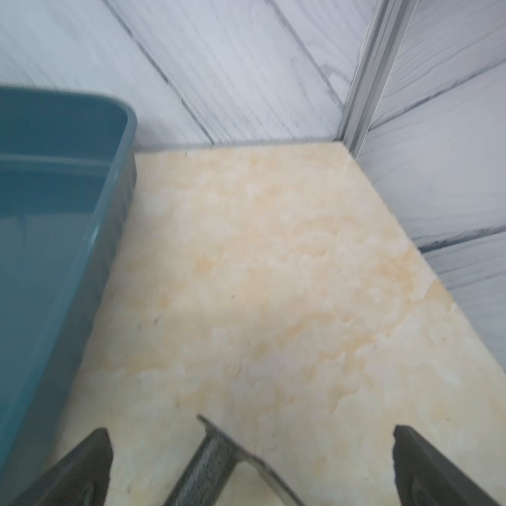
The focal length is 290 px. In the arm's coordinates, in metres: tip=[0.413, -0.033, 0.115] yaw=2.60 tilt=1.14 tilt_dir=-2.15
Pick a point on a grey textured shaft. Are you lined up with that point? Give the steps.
Grey textured shaft: pixel (210, 458)
Going straight down, the gripper lands at: (242, 467)
Error right in the picture: about -0.018 m
Error up in the picture: about -0.001 m
Picture right, in the arm's axes = (cos(yaw), sin(yaw)) = (cos(2.60), sin(2.60)) = (-0.857, 0.516)
Picture up, in the arm's axes = (-sin(yaw), cos(yaw)) = (-0.516, -0.857)
Move = error right * picture right + error up * picture up = -0.018 * (-0.857, 0.516) + (-0.001) * (-0.516, -0.857) = (0.016, -0.008) m
Target = tip + move = (0.413, -0.033) + (0.016, -0.008) = (0.429, -0.041) m
Distance to move = sqrt(0.016^2 + (-0.008)^2) = 0.018 m
Lined up (within 0.02 m)? 0.018 < 0.02, so yes
